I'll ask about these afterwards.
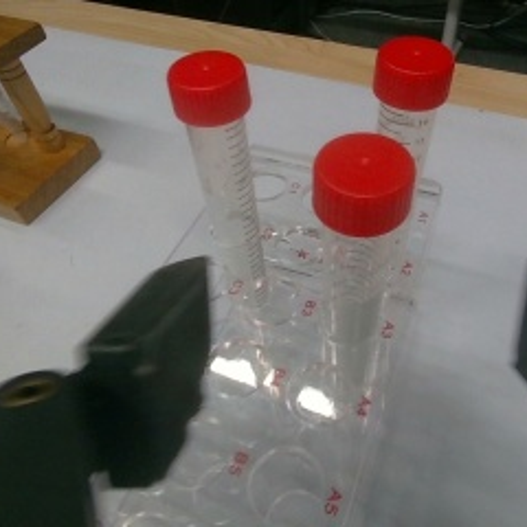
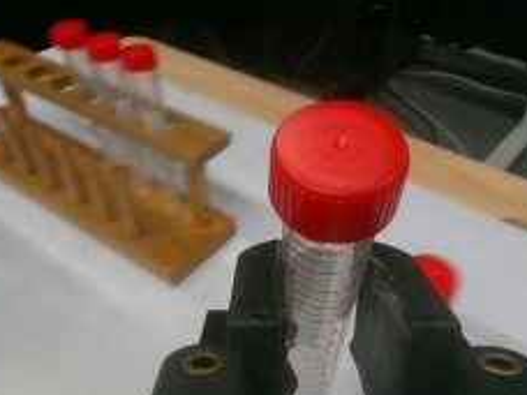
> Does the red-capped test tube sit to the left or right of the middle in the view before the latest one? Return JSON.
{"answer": "right"}
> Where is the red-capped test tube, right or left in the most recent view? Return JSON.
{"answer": "left"}
